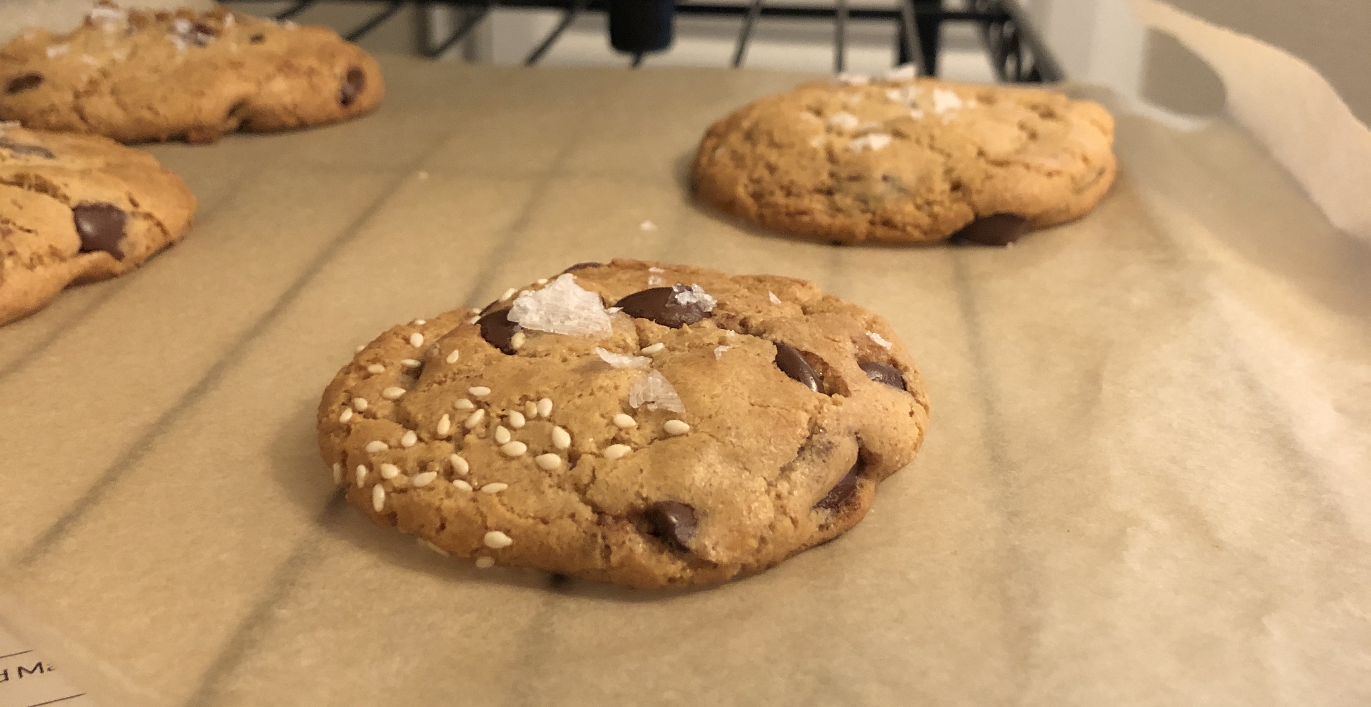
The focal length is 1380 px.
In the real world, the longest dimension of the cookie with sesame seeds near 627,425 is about 9 centimetres.
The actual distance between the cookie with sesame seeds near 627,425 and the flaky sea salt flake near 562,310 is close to 3 centimetres.
